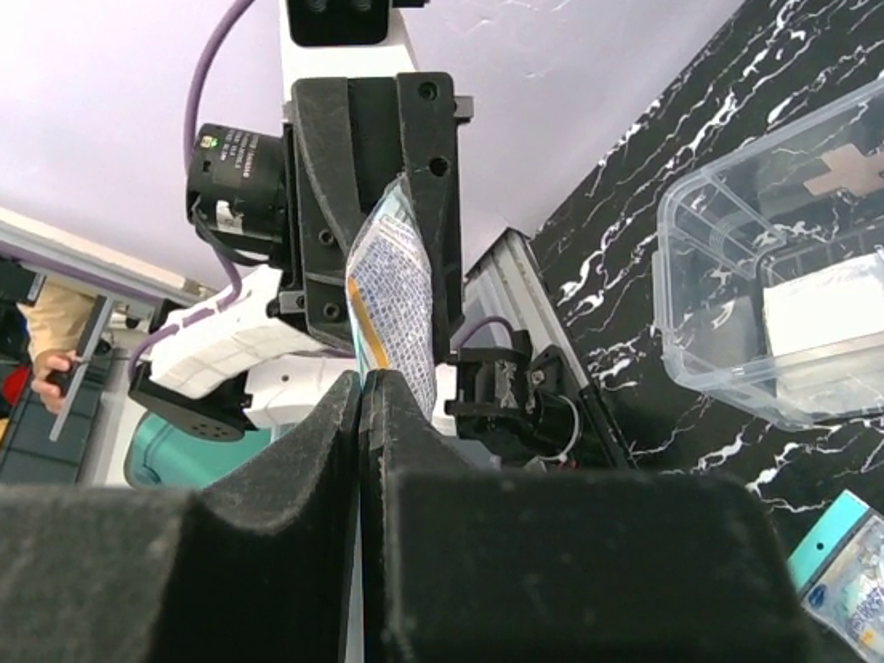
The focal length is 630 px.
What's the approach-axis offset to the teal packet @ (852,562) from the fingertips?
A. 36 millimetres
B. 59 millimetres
A

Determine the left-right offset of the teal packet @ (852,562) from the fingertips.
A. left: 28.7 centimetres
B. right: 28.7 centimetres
B

